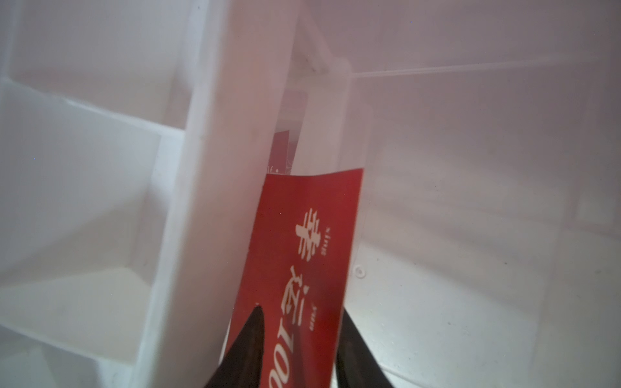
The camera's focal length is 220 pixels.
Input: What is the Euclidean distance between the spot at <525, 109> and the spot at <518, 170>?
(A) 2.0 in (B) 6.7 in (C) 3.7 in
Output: (A)
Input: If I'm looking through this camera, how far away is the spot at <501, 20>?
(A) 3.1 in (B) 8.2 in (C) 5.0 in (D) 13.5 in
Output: (B)
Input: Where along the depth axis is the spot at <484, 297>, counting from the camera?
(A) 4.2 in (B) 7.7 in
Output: (B)
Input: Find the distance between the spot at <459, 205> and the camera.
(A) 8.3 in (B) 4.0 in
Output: (A)
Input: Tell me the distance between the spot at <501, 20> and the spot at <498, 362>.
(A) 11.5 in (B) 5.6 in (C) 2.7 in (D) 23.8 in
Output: (A)
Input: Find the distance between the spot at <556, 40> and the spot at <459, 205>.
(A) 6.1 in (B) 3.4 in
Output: (A)
